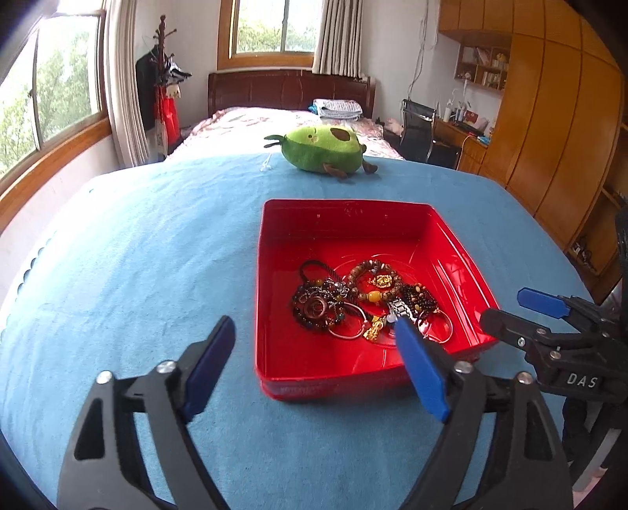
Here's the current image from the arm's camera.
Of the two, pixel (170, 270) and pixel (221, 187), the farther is pixel (221, 187).
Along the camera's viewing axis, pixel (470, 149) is 1.79 m out.
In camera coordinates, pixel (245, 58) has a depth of 1.82 m.
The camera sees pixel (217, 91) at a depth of 1.97 m.
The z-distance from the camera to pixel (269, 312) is 0.26 m.
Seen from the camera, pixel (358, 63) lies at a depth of 1.94 m.
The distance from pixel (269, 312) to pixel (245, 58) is 2.75 m.
